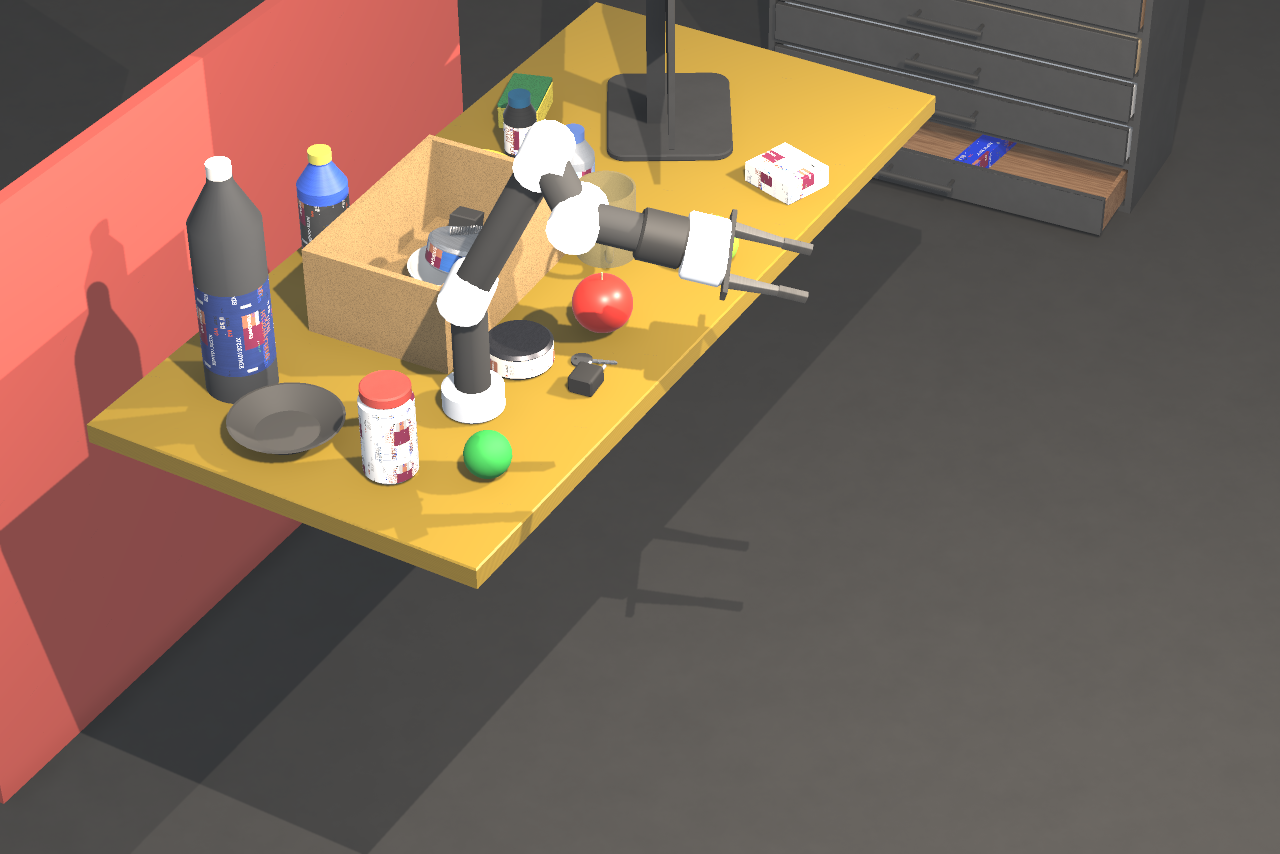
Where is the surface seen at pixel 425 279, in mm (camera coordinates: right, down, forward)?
(-271, -186, 3680)

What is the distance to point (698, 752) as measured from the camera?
160.30 inches

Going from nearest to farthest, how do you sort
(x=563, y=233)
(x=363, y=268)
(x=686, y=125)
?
(x=563, y=233), (x=363, y=268), (x=686, y=125)

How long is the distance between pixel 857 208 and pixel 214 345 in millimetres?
1973

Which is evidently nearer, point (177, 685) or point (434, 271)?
point (434, 271)

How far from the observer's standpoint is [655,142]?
12.911 ft

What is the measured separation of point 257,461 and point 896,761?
1119 mm

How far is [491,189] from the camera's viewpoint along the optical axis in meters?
3.734

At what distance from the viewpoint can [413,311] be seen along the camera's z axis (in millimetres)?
3502

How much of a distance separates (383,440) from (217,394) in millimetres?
281

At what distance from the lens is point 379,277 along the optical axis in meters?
3.498

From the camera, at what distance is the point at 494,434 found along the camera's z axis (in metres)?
3.344

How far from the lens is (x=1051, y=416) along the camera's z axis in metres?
4.686

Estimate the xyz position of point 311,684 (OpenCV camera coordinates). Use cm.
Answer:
(-47.2, 37.0, 419.1)

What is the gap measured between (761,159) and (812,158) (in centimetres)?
6.8

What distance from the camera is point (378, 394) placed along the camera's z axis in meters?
3.292

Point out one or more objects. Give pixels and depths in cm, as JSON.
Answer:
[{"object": "bottle", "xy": [231, 287], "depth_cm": 338.7}, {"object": "key", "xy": [588, 358], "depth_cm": 355.0}]

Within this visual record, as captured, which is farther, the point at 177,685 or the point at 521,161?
the point at 177,685
